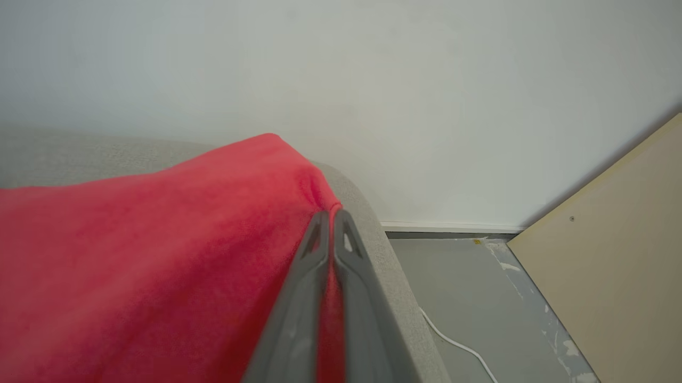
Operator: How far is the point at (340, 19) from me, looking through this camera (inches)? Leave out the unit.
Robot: 10.8
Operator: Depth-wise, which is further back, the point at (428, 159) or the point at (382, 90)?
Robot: point at (428, 159)
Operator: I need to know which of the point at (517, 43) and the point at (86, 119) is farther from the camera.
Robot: point at (517, 43)
